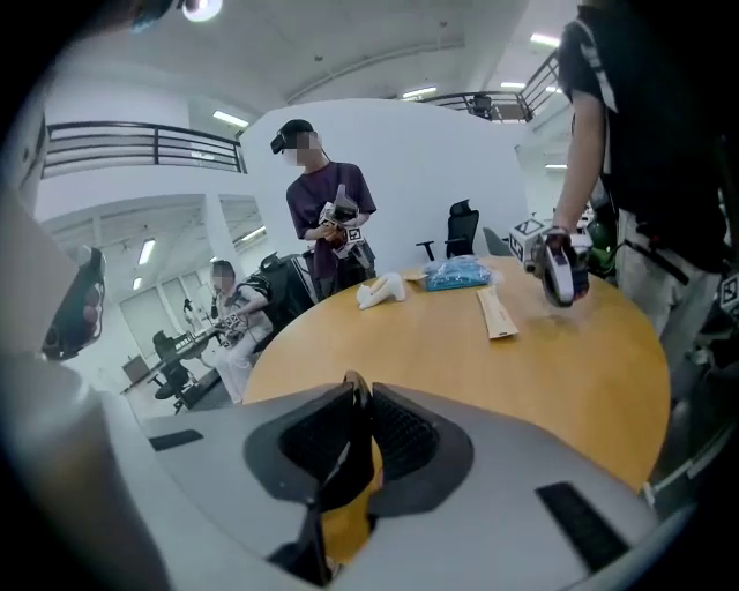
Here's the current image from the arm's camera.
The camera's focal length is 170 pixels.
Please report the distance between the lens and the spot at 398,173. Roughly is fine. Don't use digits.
one hundred eighty-seven centimetres

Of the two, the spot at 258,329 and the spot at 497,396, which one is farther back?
the spot at 258,329

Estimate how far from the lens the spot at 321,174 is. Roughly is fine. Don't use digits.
eighty centimetres

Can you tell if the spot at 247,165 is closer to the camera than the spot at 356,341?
nope

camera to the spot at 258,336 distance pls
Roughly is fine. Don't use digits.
one hundred twenty-four centimetres

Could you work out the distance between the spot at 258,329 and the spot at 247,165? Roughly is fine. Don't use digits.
two hundred eighty-two centimetres

